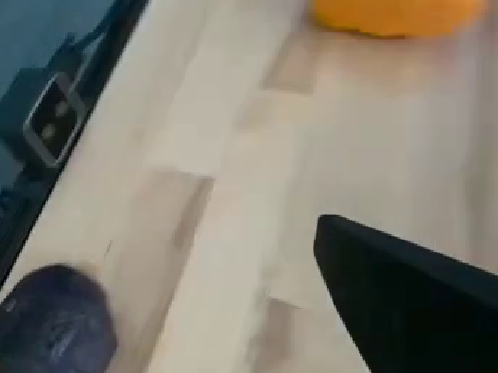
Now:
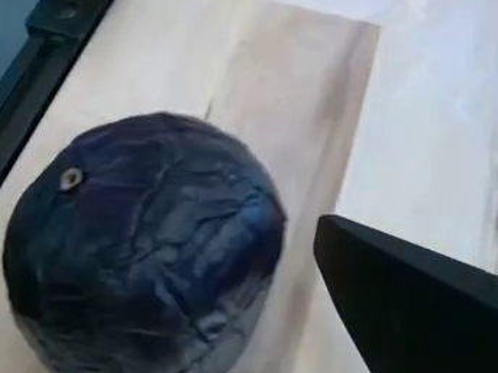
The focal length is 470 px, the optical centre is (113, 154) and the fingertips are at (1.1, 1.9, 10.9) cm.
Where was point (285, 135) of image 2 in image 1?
[151, 257]
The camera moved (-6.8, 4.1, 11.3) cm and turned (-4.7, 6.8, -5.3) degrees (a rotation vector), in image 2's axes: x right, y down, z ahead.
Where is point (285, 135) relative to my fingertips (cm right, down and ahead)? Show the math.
Same point in image 1: (151, 257)
Lens distortion: small
Without the rotation = (151, 257) rotated by (4.7, -6.8, 5.3) degrees = (87, 218)
Shift in x = 87 − 285 = -198 px
Pixels from centre = 87 − 113 = -26 px
Depth = (focal length × move right − pixels from centre × move ahead) ÷ shift = (470 × (-6.8) − (-26) × 11.3) ÷ (-198) = (-3196 − (-293.8)) ÷ (-198) = -2902.2 ÷ (-198) = 14.7 cm
Right of the camera = (x − centre x) × depth ÷ focal length = (285 − 113) × 14.7 ÷ 470 = 5.4 cm
Down from the camera = (y − centre y) × depth ÷ focal length = (135 − 154) × 14.7 ÷ 470 = -0.6 cm
Offset = (right, down, depth) − fingertips = (5.4, -0.6, 14.7) − (1.1, 1.9, 10.9) = (4.3, -2.5, 3.8) cm
Would closing now pinch that exact spot? no
